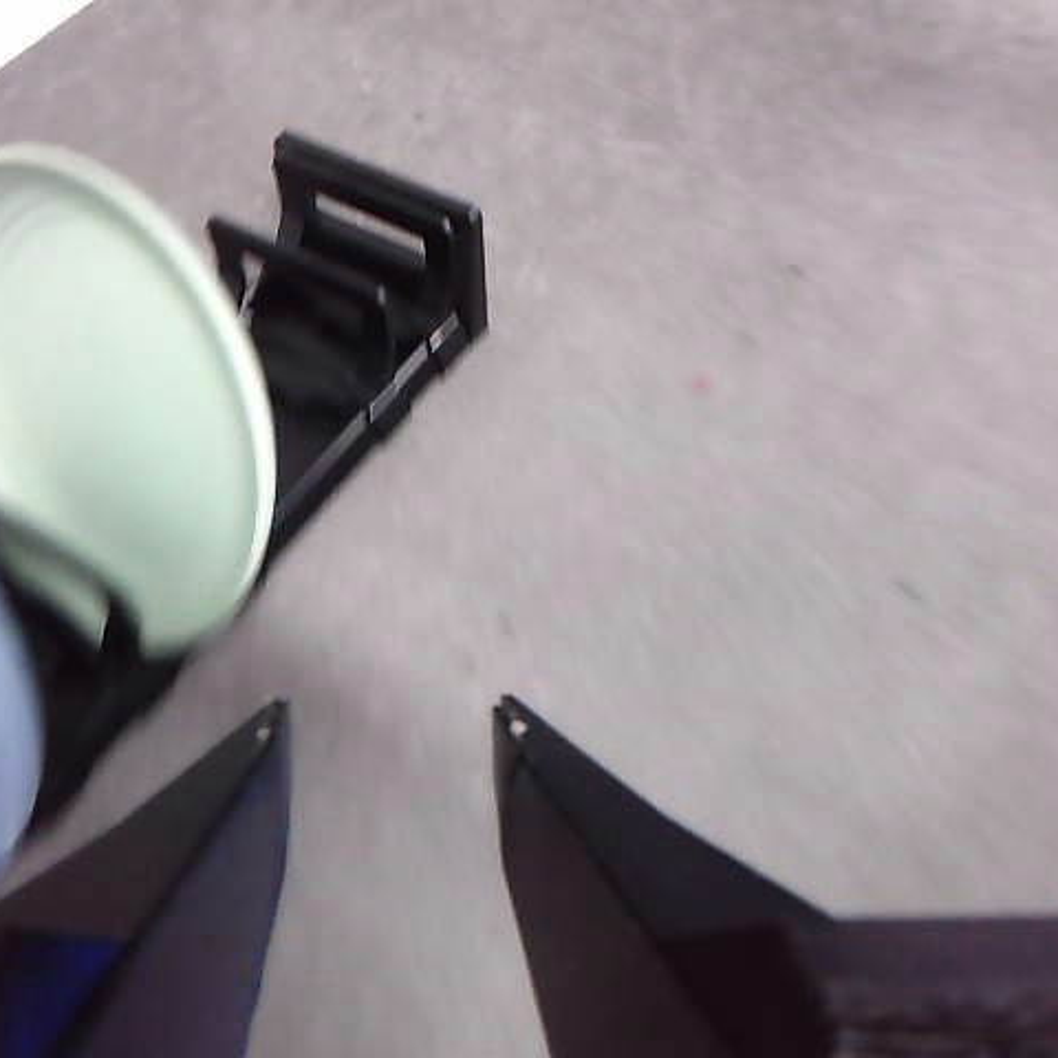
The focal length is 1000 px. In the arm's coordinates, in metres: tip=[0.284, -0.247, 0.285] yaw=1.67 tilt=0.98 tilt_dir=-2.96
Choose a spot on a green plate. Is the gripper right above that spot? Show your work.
Green plate: pixel (89, 375)
Going straight down, the gripper lands at: (497, 1046)
Gap right in the picture ≈ -0.142 m
Gap up in the picture ≈ 0.230 m
Picture right, in the arm's axes = (cos(yaw), sin(yaw)) = (cos(1.67), sin(1.67)) = (-0.099, 0.995)
Picture up, in the arm's axes = (-sin(yaw), cos(yaw)) = (-0.995, -0.099)
Move = gap right × picture right + gap up × picture up = -0.142 × (-0.099, 0.995) + 0.230 × (-0.995, -0.099) = (-0.215, -0.164) m
New position = tip + move = (0.284, -0.247) + (-0.215, -0.164) = (0.069, -0.411) m
Distance to move = √((-0.215)² + (-0.164)²) = 0.270 m
Lined up (within 0.02 m)? 0.270 ≥ 0.02, so no
